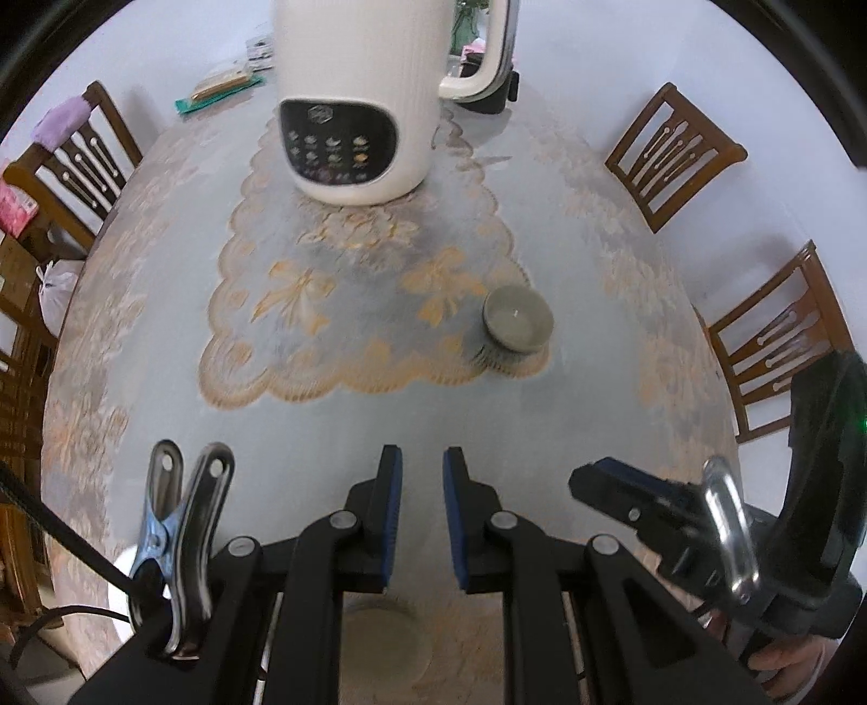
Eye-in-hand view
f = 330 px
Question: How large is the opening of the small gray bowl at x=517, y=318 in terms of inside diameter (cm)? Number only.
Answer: 5.3

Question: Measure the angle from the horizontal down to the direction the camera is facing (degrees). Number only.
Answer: 64

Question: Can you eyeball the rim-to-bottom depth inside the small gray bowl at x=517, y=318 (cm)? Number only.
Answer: 2.3

